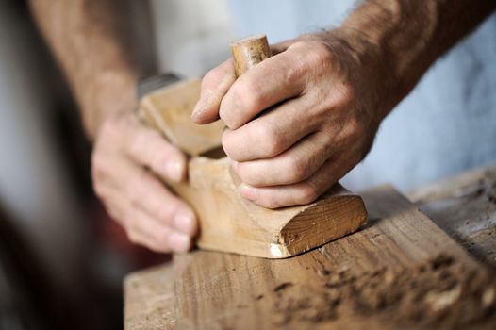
Operator: Along the viewing direction, how far away is the wooden knob? [cm] Just the number.
Robot: 59.0
Operator: Measure the spot at pixel (x=275, y=194) to the wooden knob at pixel (x=249, y=53), straight line. [cm] Just the number.
Robot: 9.8
Operator: What's the range from the camera to the spot at pixel (x=275, y=194)? [cm] Just the number.
Robot: 60.6
Operator: The spot at pixel (x=353, y=40) is how far from the camera? [cm] Just the number.
Robot: 63.8
Operator: How far into the scene is the spot at pixel (x=396, y=55), counting from the camera? [cm] Just the number.
Robot: 66.5
Operator: Distance of the spot at pixel (x=385, y=74) from the lens? [cm] Just the number.
Robot: 65.2
